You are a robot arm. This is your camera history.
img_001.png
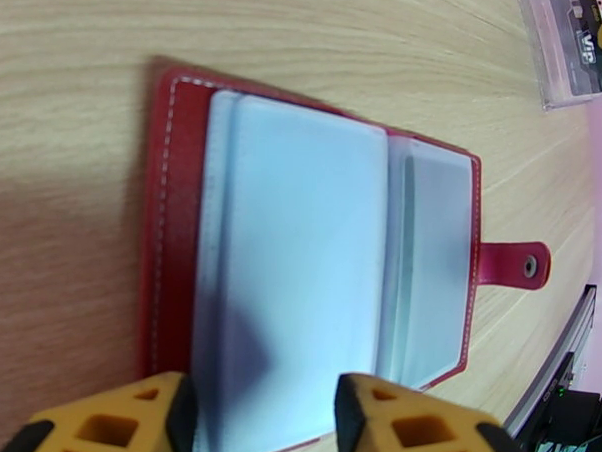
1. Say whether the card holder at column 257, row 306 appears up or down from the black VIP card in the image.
Down.
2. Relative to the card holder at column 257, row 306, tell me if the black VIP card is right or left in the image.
Right.
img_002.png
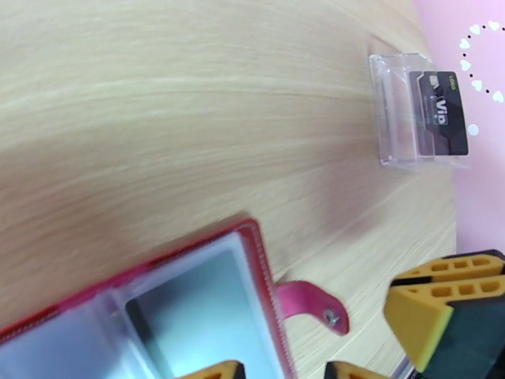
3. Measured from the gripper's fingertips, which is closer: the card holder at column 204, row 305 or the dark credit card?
The card holder.
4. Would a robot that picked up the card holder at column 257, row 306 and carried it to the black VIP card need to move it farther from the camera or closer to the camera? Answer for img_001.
Farther.
